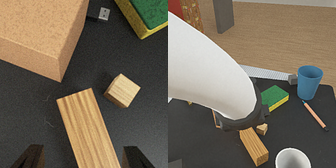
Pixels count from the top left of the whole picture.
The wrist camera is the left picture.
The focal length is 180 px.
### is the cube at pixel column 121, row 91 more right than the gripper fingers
yes

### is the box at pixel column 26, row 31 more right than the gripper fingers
no

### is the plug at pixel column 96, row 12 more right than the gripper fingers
yes

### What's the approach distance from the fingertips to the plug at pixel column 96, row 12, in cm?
roughly 14.9 cm

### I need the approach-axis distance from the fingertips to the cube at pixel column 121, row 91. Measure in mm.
roughly 93 mm

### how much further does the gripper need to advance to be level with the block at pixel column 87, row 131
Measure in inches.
roughly 2.3 in

